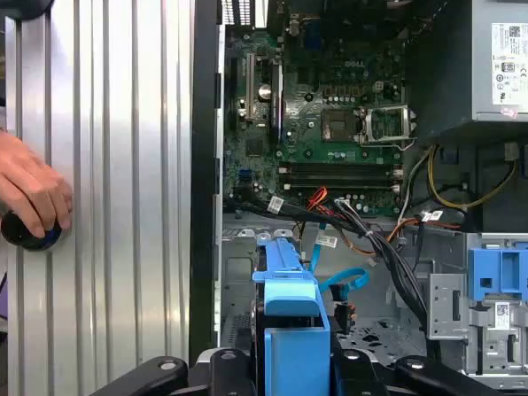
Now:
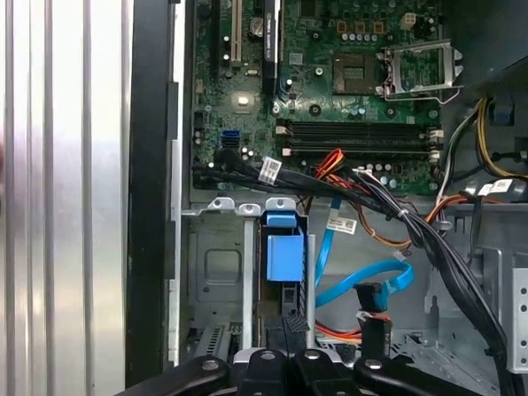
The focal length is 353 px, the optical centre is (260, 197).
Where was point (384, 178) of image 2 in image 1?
[359, 205]
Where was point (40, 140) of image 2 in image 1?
[100, 174]
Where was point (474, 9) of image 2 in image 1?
[423, 84]
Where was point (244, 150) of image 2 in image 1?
[256, 184]
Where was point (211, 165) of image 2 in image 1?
[231, 195]
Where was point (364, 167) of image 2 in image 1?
[344, 197]
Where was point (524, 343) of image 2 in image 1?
[436, 320]
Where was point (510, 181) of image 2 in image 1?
[441, 212]
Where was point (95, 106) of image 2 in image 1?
[142, 149]
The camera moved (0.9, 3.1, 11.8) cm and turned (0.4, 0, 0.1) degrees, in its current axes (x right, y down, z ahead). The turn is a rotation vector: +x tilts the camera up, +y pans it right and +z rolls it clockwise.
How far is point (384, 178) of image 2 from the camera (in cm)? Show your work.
Match in image 1: (359, 205)
Lens distortion: small
Without the rotation = (359, 205) rotated by (-0.4, 0, -0.1) degrees = (359, 207)
Shift in y = 207 − 178 = 29 px
Pixels from centre = 207 − 197 = 10 px
Depth = (focal length × move down − pixels from centre × move ahead) ÷ shift = (353 × 3.1 − 10 × 11.8) ÷ 29 = (1094.3 − 118) ÷ 29 = 976.3 ÷ 29 = 33.7 cm
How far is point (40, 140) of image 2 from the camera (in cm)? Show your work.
Match in image 1: (100, 174)
Lens distortion: small
Without the rotation = (100, 174) rotated by (-0.4, 0, -0.1) degrees = (100, 177)
Shift in x = 100 − 40 = 60 px
Pixels from centre = 100 − 260 = -160 px
Depth = (focal length × move right − pixels from centre × move ahead) ÷ shift = (353 × 0.9 − (-160) × 11.8) ÷ 60 = (317.7 − (-1888)) ÷ 60 = 2205.7 ÷ 60 = 36.8 cm
